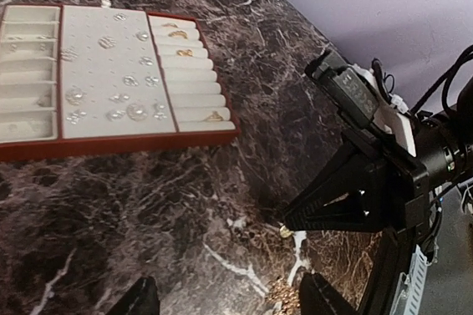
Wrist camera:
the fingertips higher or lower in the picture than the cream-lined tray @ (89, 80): Lower.
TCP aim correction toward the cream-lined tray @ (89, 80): Left: 110 millimeters; up: 44 millimeters.
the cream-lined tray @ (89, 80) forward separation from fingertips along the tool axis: 145 millimeters.
